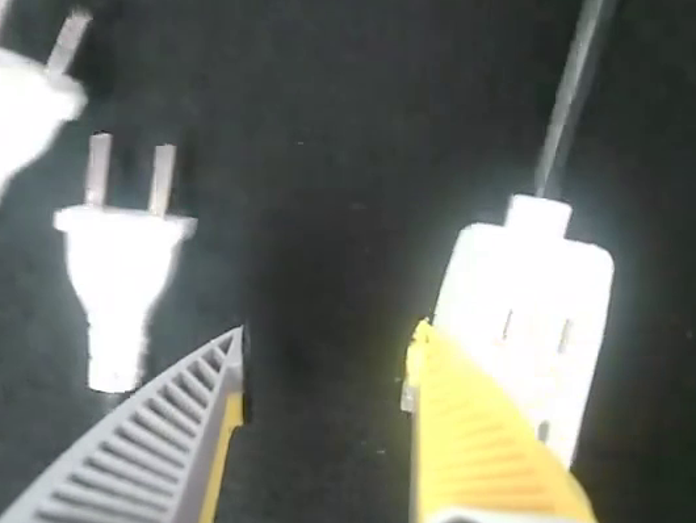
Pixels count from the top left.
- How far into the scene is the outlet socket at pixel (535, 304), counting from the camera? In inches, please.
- 4.9 in
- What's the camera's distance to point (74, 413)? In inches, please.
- 5.2 in
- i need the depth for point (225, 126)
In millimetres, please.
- 127 mm
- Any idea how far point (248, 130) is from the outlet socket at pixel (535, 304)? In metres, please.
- 0.070 m
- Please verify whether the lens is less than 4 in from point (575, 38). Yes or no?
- No
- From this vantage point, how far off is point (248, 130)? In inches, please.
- 5.0 in
